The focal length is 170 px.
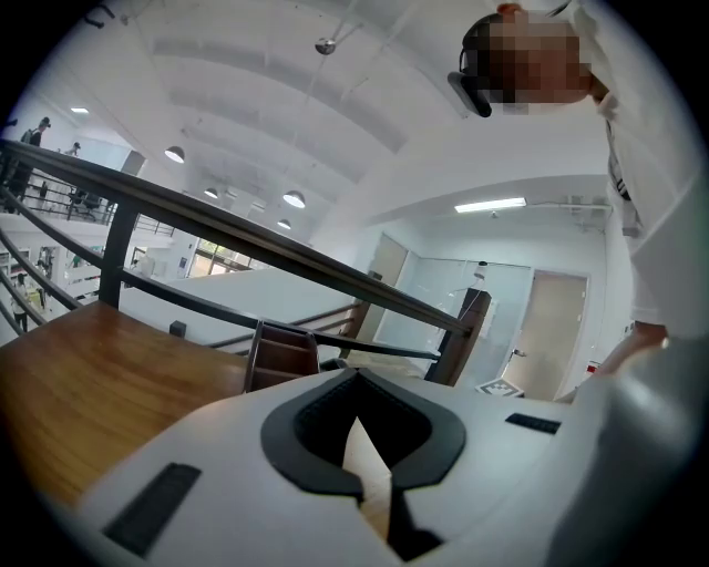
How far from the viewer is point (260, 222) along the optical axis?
548.4cm

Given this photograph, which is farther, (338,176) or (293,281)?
(338,176)

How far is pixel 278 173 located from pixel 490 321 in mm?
6416

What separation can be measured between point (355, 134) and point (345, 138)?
27.0 centimetres

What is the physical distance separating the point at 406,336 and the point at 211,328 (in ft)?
11.770

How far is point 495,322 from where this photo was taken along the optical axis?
2315 millimetres

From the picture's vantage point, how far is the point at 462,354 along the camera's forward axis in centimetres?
104.0

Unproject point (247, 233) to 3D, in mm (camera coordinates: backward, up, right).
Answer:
(-340, 122, -252)

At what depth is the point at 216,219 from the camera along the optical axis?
11.81 inches

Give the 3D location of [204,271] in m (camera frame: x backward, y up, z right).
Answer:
(-5.542, 0.558, -6.292)

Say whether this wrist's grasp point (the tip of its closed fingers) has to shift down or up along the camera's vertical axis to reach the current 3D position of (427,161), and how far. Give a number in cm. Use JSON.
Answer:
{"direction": "up", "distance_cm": 174.4}

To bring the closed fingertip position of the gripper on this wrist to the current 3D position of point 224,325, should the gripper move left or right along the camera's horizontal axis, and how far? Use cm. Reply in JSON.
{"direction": "left", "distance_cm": 150.1}

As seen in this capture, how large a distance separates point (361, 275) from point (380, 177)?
3261 millimetres

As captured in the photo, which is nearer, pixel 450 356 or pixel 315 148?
pixel 450 356

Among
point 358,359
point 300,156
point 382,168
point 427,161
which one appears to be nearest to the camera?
point 427,161

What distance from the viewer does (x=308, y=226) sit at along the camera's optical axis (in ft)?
20.490

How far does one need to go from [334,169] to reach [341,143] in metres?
0.908

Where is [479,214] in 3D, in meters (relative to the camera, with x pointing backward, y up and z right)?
(-2.944, 1.520, 2.628)

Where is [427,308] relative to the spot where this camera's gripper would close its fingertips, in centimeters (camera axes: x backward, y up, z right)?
(-56.8, -4.6, 29.5)

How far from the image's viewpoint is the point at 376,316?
3.972 m

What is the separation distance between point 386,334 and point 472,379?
2.222 metres

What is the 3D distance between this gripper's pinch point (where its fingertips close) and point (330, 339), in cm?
44.6

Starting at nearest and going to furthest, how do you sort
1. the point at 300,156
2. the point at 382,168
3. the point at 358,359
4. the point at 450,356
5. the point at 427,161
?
the point at 450,356 < the point at 427,161 < the point at 358,359 < the point at 382,168 < the point at 300,156

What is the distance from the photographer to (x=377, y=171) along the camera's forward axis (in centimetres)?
323.8

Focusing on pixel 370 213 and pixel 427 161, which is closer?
pixel 427 161

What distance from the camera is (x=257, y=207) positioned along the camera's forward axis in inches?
209.59

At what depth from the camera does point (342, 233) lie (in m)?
4.106
